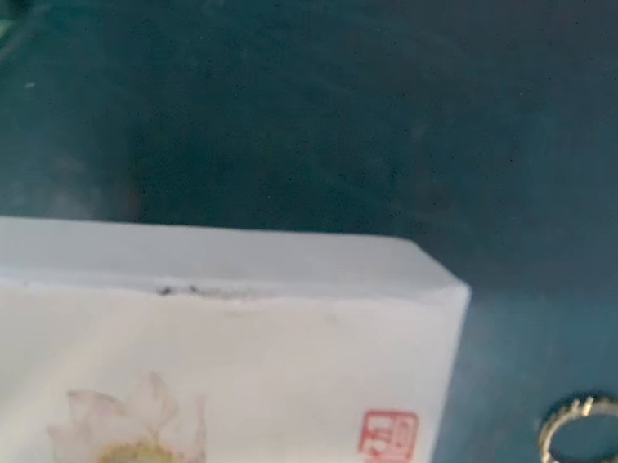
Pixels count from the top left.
Query: If you measured from the camera, would point column 23, row 214 or point column 593, row 444 be closer? Use a full sentence.
Result: Weighing point column 23, row 214 against point column 593, row 444 for camera distance, the nearer is point column 23, row 214.
Query: the depth at point column 604, row 67? Use a full sentence.
Result: Relative to the camera, point column 604, row 67 sits at a depth of 131 millimeters.
Query: Need to know if point column 509, row 121 is further from the camera than point column 105, row 422. Answer yes or no.
Result: yes
Query: Point column 283, row 111 — depth? Use a full sentence.
Result: From where the picture was taken, point column 283, row 111 is about 128 millimeters away.
Query: how far is it point column 216, row 45 to point column 23, row 214
Use a full sentence.
Result: Going straight from point column 216, row 45 to point column 23, row 214 covers 62 millimeters.
Query: Range to point column 216, row 45? Tell me briefly.
Result: The depth at point column 216, row 45 is 123 millimeters.
Query: What is the direct line distance between point column 105, row 422 and point column 283, row 111? Use a full sentence.
Result: The distance from point column 105, row 422 to point column 283, row 111 is 77 millimeters.
Query: Please compute the straight-line distance between point column 593, row 444 and point column 509, row 121. Use a full sentence.
Result: The distance separating point column 593, row 444 and point column 509, row 121 is roughly 74 millimeters.
